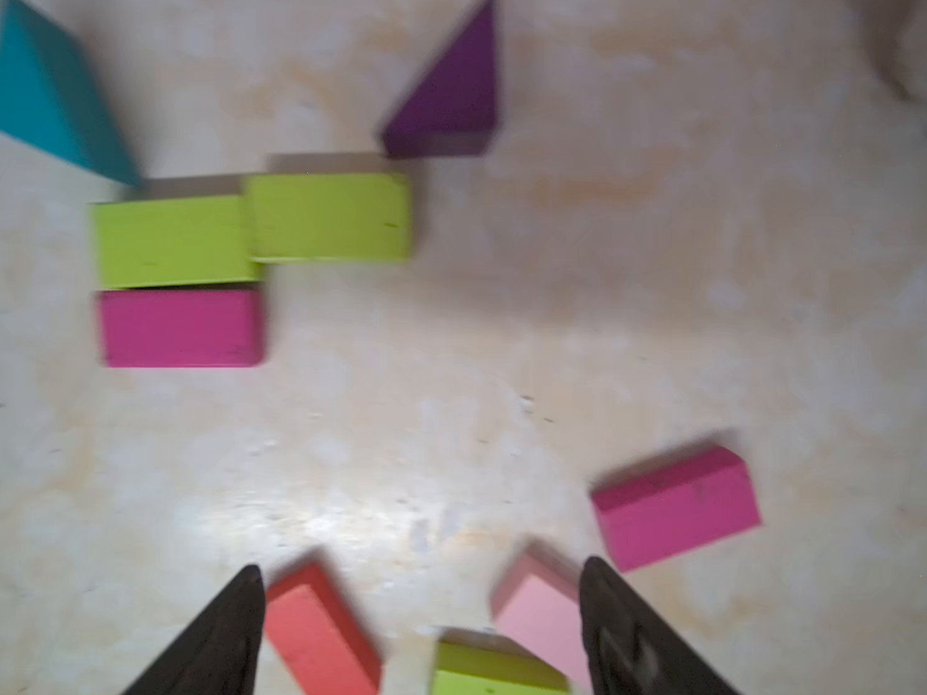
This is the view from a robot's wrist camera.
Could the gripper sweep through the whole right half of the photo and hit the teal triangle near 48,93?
No

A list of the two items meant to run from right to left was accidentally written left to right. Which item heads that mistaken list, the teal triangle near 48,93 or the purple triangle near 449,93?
The teal triangle

